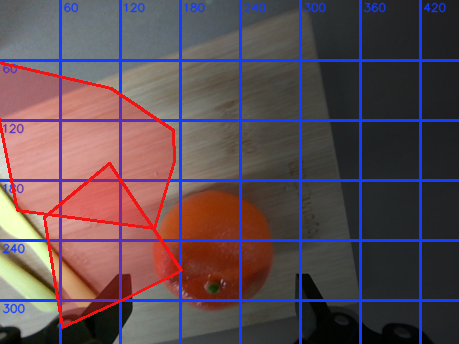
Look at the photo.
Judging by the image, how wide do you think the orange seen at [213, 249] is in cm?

7.2 centimetres

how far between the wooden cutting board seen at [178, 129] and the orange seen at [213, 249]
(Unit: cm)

7.6 centimetres

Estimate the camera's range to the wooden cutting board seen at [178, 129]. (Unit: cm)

17.3 centimetres

